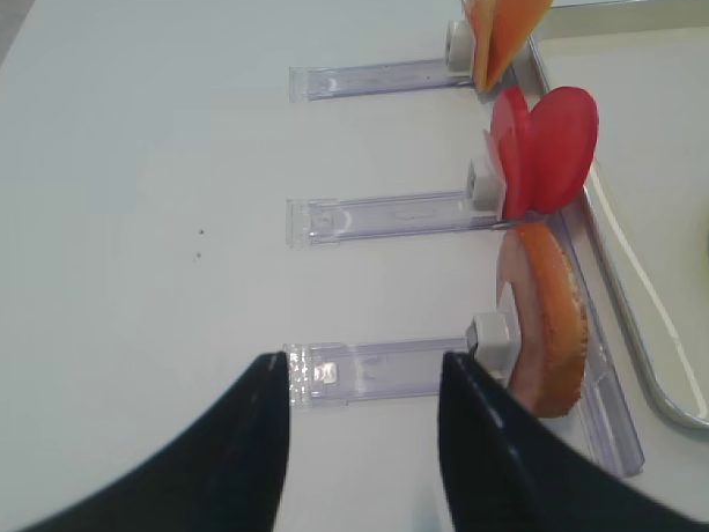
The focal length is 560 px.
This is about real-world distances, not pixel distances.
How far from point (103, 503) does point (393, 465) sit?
0.254 meters

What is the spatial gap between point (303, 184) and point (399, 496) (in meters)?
0.222

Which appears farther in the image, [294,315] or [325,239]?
[325,239]

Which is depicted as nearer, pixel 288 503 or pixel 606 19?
pixel 288 503

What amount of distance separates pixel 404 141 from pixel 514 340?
0.671ft

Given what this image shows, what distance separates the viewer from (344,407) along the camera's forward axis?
0.322 metres

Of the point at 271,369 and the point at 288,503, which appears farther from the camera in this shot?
the point at 288,503

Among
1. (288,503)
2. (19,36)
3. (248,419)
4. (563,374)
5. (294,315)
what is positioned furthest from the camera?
(19,36)

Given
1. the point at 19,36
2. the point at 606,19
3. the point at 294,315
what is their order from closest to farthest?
the point at 294,315
the point at 606,19
the point at 19,36

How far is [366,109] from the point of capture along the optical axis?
455 millimetres

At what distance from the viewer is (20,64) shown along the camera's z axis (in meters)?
0.526

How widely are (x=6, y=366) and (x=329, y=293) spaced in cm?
20.1

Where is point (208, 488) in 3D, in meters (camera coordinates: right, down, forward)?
(-0.018, 0.027, 0.071)

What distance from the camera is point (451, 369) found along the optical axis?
108 mm

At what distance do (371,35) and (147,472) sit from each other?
497 mm

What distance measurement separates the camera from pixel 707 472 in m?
0.290

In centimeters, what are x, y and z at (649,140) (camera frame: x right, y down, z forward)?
(21.5, -9.2, 41.1)

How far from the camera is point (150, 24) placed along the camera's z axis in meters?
0.547

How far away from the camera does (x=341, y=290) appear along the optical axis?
36.3cm

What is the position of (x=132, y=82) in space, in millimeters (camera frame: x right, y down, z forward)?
(-195, -161, 497)

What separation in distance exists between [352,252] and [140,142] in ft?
0.674

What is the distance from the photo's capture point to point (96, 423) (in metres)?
0.328

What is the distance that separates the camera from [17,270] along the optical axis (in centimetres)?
39.3
